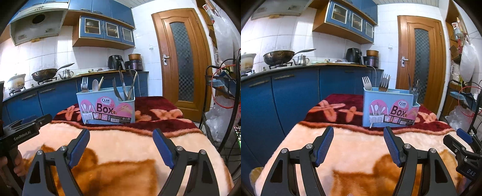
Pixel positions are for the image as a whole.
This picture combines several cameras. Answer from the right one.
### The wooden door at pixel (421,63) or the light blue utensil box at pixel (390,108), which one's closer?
The light blue utensil box.

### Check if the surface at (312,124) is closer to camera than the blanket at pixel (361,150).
Nope.

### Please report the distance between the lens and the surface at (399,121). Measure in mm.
267mm.

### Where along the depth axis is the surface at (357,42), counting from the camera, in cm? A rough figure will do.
151cm.

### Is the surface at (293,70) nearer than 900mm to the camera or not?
Yep.

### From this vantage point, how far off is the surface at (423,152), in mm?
64mm.

